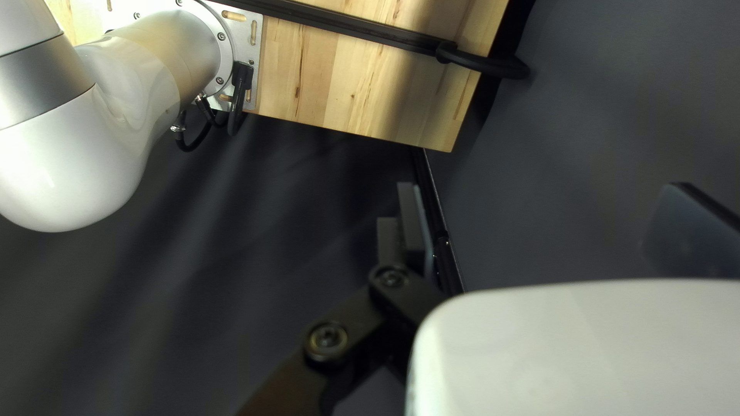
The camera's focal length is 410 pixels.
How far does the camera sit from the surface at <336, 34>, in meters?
0.507 meters.
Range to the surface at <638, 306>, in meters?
0.074 meters.
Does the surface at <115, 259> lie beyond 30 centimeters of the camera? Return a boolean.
True
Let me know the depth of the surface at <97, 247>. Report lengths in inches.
24.4 inches.
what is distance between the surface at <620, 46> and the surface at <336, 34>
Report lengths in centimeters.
31.4 centimeters.
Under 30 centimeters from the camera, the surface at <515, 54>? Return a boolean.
False
